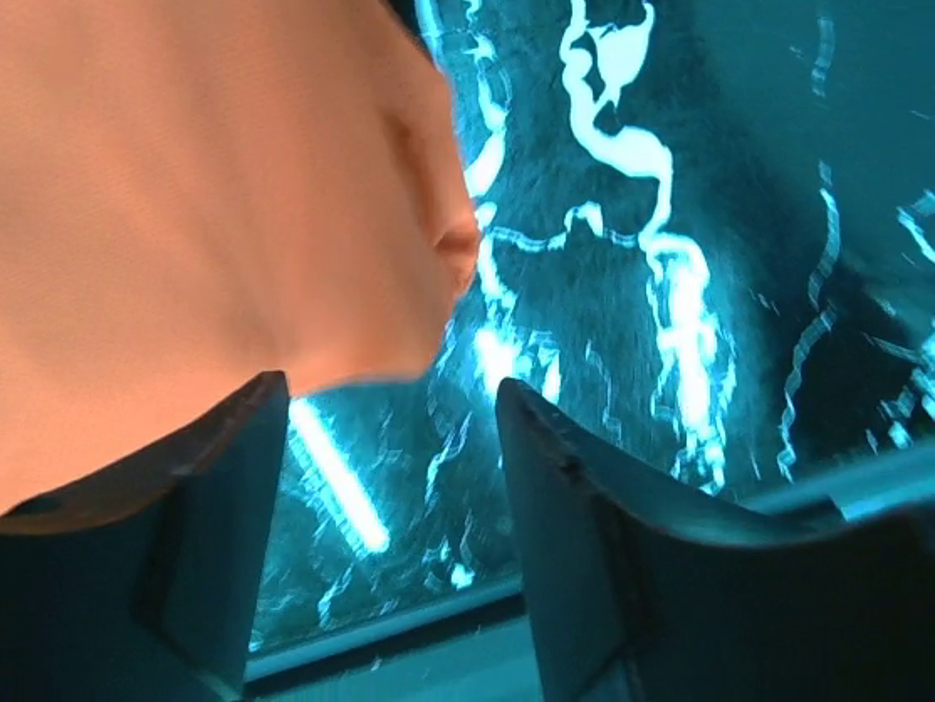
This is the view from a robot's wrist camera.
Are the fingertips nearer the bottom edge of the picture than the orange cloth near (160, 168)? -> Yes.
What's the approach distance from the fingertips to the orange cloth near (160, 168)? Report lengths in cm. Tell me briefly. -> Looks like 4.2cm.
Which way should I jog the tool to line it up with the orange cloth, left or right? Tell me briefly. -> Left, that's it.
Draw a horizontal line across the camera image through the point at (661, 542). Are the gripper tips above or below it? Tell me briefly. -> In the camera image, the gripper tips are above the point at (661, 542).
